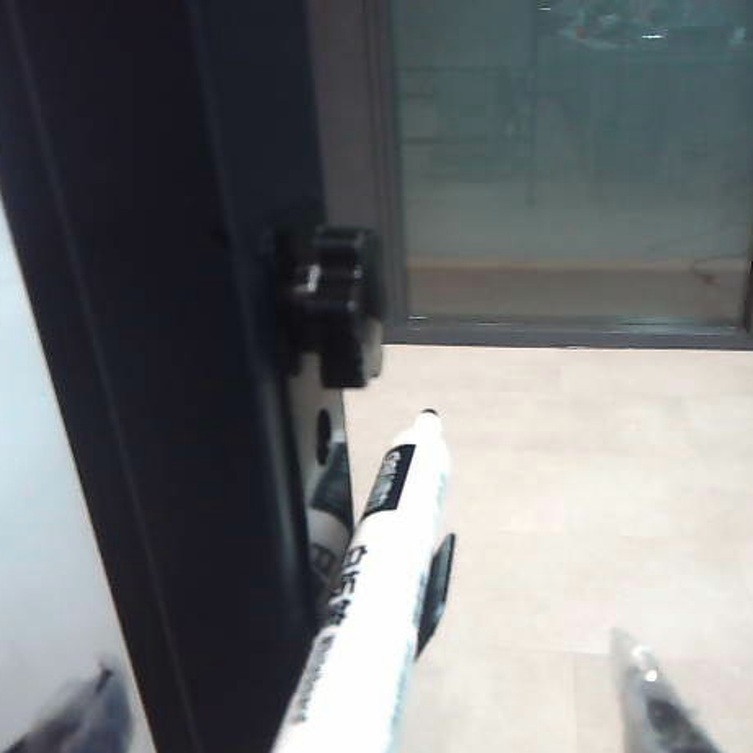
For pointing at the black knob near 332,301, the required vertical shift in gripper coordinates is up.
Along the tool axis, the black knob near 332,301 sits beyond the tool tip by 27mm.
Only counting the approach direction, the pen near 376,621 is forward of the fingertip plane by 15mm.
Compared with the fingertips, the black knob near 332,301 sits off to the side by 6mm left.
